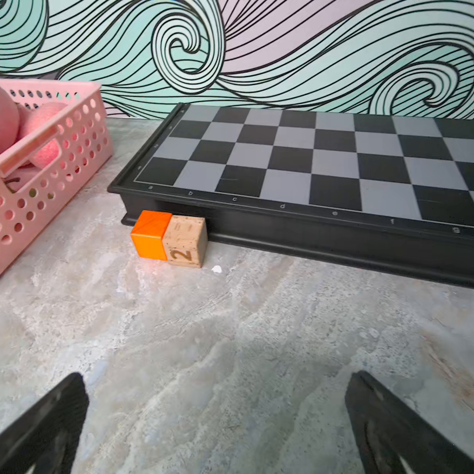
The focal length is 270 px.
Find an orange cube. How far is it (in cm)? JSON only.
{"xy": [152, 234], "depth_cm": 21.9}
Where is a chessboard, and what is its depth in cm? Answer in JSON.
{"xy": [354, 164], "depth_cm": 23.7}
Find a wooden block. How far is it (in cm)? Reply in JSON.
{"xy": [186, 242], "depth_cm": 21.0}
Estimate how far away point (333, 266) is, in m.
0.220
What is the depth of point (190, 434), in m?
0.154
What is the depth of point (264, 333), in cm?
18.8
